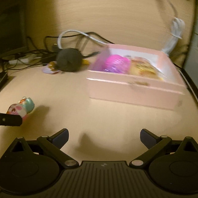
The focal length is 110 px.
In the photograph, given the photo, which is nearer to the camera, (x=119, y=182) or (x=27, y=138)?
(x=119, y=182)

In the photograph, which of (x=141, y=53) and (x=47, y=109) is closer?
(x=47, y=109)

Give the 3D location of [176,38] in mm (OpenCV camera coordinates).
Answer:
(242, -197, 268)

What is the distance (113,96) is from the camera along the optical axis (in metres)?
0.233

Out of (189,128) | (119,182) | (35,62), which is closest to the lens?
(119,182)

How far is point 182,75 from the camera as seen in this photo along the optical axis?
29.0 centimetres

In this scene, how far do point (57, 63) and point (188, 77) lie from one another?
39.3cm

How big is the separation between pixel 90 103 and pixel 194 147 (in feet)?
0.657

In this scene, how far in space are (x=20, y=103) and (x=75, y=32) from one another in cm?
33.5

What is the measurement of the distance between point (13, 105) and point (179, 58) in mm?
496

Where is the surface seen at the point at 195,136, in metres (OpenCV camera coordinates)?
(0.189, 0.069, 0.159)

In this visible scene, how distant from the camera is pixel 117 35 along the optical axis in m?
0.361

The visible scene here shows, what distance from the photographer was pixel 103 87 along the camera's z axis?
0.224m

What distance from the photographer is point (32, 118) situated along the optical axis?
21.3 cm

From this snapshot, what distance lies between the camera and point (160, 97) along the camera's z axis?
201mm

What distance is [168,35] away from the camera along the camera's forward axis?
0.305 meters

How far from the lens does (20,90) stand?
0.294 m
